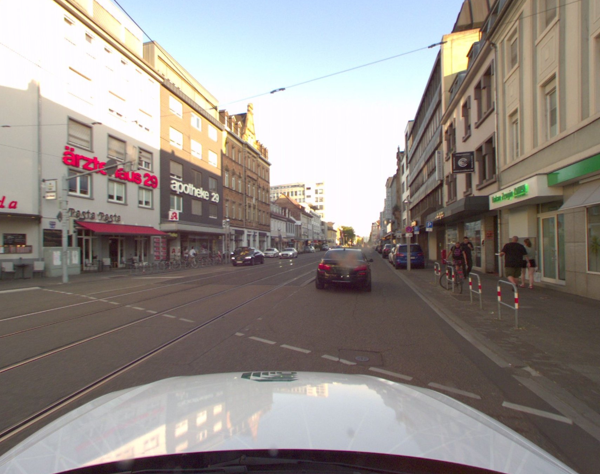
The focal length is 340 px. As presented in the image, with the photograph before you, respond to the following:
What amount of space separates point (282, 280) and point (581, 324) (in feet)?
32.7

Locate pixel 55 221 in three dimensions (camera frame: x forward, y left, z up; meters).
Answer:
(18.12, 14.14, 0.91)

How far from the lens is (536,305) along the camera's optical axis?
9.21 meters

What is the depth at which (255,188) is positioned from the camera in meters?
53.4

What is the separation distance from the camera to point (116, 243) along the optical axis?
1124 inches

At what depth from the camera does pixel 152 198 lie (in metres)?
27.3

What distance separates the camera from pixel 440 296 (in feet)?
36.0

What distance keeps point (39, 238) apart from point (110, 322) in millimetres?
14913

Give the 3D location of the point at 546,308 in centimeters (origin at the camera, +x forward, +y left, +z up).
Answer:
(875, -577, -170)

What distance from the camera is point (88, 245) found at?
20.9 meters

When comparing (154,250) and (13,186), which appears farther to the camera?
(154,250)

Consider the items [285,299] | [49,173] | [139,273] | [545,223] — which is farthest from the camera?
[139,273]

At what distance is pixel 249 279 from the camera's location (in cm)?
1544

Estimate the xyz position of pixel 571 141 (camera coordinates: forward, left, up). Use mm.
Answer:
(11265, -8054, 2835)

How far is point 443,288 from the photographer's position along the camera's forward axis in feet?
42.7

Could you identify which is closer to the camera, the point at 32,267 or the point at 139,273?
the point at 32,267

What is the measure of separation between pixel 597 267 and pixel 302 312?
8551 mm

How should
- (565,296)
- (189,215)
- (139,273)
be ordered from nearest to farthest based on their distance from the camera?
(565,296) < (139,273) < (189,215)

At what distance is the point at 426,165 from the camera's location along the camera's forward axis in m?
37.9

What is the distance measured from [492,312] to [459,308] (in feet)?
2.23

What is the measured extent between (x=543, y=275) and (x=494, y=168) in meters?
7.43

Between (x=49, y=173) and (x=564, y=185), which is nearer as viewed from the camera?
(x=564, y=185)

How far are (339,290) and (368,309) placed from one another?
3286 mm
